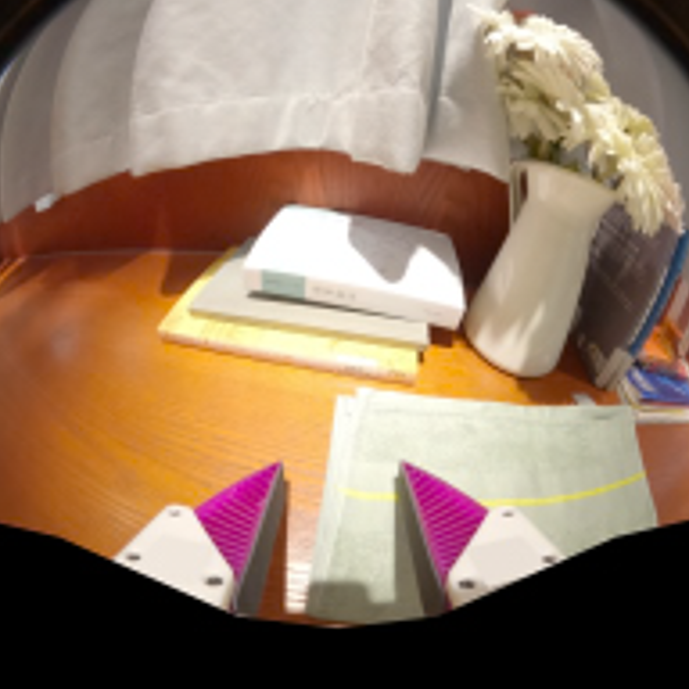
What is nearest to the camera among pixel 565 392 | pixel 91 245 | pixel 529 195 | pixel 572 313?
pixel 529 195

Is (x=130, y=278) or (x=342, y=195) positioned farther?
(x=130, y=278)

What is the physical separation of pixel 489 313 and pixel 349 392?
166mm

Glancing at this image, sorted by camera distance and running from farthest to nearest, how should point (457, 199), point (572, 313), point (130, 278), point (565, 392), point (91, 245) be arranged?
point (91, 245) → point (130, 278) → point (457, 199) → point (565, 392) → point (572, 313)

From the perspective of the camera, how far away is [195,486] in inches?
7.83

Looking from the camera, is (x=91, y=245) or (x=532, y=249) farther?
(x=91, y=245)

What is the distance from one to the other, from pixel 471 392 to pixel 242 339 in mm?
230

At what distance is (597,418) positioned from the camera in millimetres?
244

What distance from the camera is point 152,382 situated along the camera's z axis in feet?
0.874

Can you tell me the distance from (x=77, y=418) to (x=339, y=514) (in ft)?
0.888

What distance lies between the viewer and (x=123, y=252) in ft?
1.561

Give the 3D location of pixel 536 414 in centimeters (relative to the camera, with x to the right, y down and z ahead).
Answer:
(18.4, 6.7, 25.4)

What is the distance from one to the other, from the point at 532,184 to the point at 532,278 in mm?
90

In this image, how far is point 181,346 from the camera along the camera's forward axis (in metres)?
0.306

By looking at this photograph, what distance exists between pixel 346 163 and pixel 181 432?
1.169ft

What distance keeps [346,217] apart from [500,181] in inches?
8.27

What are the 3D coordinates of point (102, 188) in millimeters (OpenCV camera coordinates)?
(-460, -299, 400)

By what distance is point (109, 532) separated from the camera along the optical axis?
151 millimetres

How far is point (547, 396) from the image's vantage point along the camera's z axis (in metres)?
0.284

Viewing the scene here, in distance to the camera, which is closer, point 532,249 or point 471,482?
point 471,482

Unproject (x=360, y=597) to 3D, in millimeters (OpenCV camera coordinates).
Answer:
(11, 157, 146)

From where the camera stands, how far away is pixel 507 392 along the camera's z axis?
0.938 feet

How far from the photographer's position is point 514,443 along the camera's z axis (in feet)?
0.766
